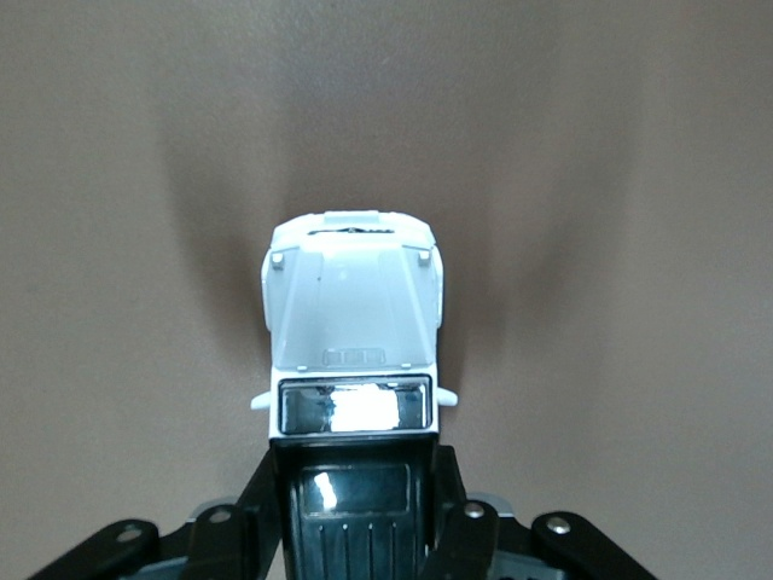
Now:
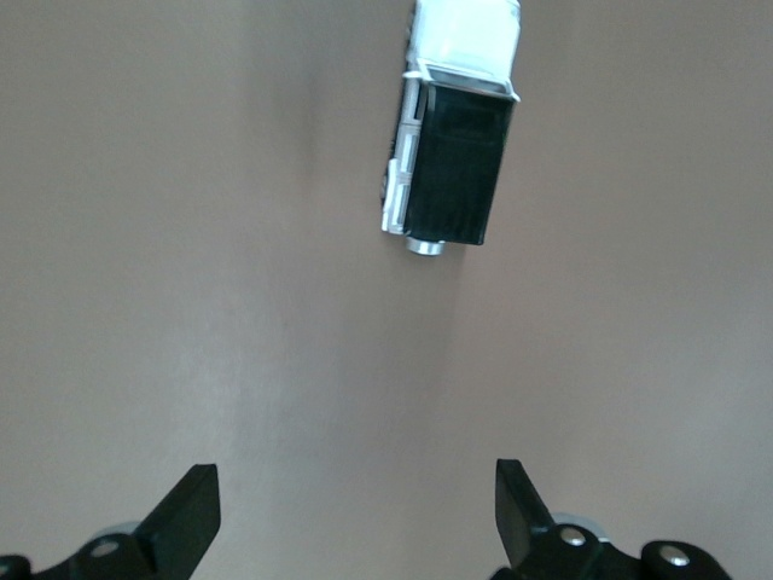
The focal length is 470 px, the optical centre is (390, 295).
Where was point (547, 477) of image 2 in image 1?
[675, 523]
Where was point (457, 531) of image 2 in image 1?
out of view
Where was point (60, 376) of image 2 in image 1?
out of view
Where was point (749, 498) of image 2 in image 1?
out of view
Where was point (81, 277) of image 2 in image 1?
out of view
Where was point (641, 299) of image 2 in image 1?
out of view
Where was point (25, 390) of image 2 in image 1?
out of view
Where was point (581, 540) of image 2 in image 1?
on the gripper
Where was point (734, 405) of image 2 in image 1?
out of view
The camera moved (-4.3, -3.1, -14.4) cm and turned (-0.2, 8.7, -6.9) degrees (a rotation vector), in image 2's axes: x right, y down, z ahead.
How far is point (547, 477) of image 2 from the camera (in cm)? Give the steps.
Same point in image 1: (675, 523)
Lens distortion: small
With the camera's turn undone = (675, 523) rotated by (0.2, -8.7, 6.9) degrees = (558, 531)
Shift in y = 531 - 477 = 54 px
Pixels from centre = 531 - 295 = 236 px
Depth = (focal length × move down - pixels from centre × move ahead) / shift = (470 × (-3.1) - 236 × (-14.4)) / 54 = (-1457 - (-3398.4)) / 54 = 1941.4 / 54 = 36.0 cm
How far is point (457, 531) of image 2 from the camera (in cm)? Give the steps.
Same point in image 1: out of view, so can't triangulate
Depth ≈ 36.1 cm
